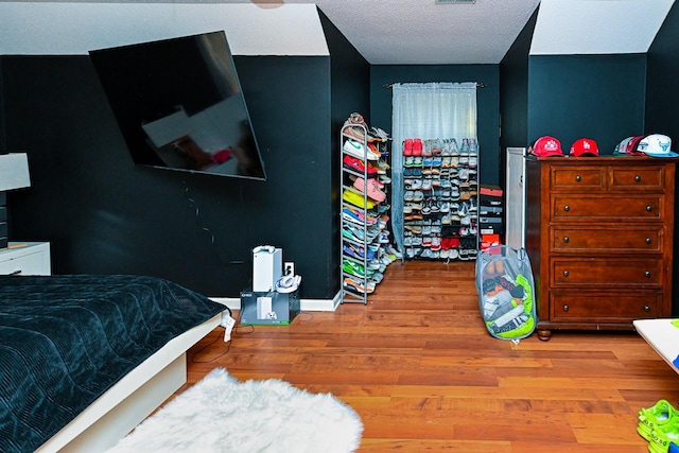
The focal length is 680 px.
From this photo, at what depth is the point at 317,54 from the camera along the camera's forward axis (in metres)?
5.29

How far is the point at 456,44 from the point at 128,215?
3499 millimetres

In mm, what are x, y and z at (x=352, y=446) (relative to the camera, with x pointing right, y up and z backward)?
(57, -947, -2947)

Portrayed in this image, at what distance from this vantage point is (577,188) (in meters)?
4.53

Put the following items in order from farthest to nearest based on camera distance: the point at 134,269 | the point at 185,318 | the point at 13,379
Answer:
the point at 134,269, the point at 185,318, the point at 13,379

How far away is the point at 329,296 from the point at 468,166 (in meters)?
3.12

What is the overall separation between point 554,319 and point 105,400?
3026 mm

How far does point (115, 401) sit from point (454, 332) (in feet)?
8.67

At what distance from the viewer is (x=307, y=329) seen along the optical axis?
4.93m

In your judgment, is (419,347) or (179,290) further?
(419,347)

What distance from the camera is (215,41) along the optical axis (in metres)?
4.06

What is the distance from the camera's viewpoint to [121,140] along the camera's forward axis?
5.54m

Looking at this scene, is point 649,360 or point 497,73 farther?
point 497,73

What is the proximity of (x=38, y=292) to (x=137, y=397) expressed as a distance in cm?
75

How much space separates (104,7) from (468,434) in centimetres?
375

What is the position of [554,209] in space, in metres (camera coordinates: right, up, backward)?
(1.43, 0.11, -4.56)

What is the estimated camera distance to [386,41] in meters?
6.53

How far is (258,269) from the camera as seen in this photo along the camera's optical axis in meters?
5.14

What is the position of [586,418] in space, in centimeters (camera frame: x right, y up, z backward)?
(117, -91, -325)

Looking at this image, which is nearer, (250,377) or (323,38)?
(250,377)

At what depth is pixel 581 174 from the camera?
4520 millimetres

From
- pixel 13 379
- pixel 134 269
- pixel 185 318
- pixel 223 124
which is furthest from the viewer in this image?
pixel 134 269

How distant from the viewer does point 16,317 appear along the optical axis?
2816 millimetres
